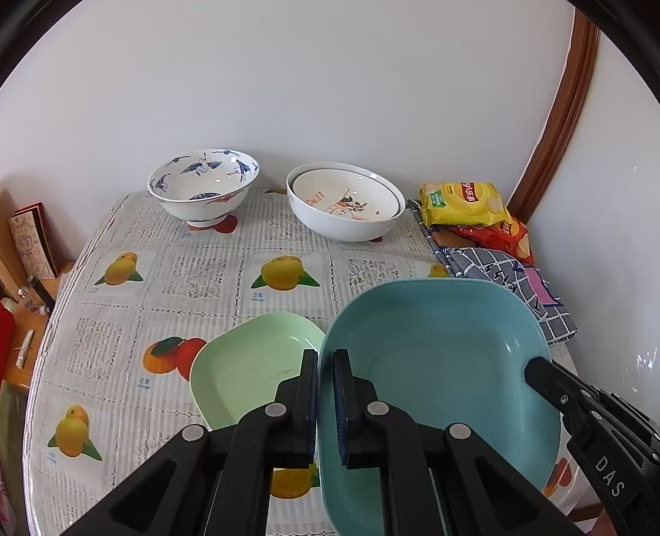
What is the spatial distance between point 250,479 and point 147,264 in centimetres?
36.7

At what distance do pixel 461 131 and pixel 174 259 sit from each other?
0.602m

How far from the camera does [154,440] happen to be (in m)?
0.174

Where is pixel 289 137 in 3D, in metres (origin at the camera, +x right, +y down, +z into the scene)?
(-0.074, -0.247, 0.453)

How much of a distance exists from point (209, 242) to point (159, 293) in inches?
4.43

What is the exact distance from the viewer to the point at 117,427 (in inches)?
6.55

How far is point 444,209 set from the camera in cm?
45.8

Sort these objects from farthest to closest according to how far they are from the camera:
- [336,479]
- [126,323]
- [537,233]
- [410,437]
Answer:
[537,233]
[126,323]
[336,479]
[410,437]

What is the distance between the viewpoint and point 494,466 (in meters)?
0.046

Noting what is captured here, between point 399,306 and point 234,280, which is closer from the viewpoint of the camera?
point 399,306

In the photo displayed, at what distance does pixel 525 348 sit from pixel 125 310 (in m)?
0.404

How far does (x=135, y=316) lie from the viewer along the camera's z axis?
259 millimetres

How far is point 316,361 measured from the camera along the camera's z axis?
0.346ft

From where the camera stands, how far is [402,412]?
0.240 feet

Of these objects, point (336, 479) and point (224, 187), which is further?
point (224, 187)

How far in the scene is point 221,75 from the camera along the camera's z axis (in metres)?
0.343

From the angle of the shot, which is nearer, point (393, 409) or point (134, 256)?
point (393, 409)

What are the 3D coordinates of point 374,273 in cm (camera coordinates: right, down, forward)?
(6.4, 0.8, 38.2)

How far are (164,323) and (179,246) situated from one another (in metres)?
0.135

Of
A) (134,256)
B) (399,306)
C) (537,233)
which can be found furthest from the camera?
(537,233)

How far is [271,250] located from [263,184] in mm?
199

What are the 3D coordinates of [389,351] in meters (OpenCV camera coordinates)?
(0.032, 0.044, 0.136)

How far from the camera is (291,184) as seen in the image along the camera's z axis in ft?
1.368
